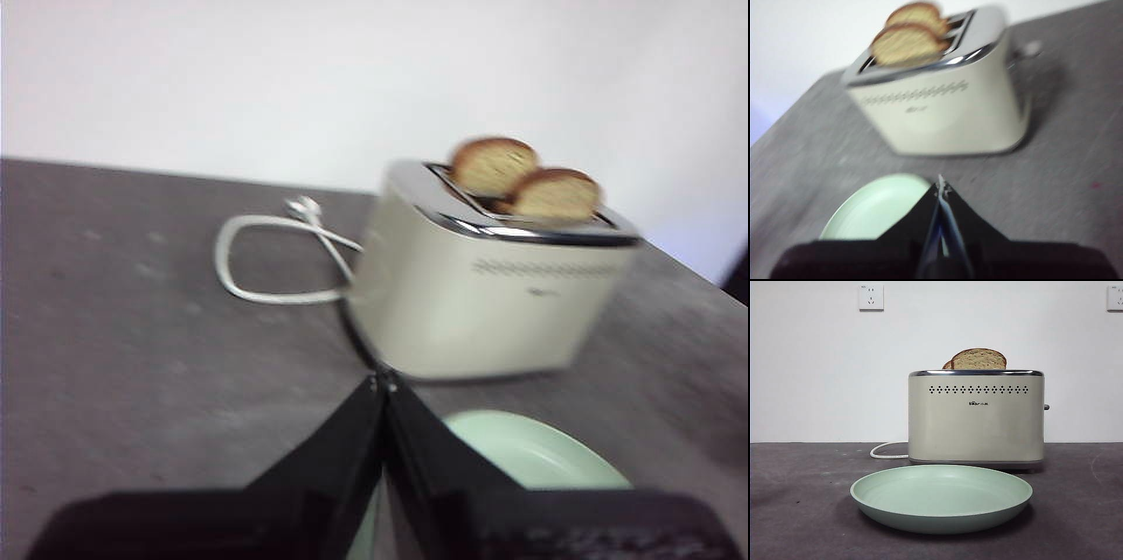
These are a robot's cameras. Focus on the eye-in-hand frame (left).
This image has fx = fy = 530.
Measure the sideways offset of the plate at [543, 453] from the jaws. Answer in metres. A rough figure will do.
0.14 m to the right, roughly.
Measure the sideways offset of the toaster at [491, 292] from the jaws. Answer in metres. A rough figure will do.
0.09 m to the right, roughly.
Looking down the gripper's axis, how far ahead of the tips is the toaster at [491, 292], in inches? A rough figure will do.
That'd be 12 in.
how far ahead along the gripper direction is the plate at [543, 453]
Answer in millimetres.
Approx. 266 mm.
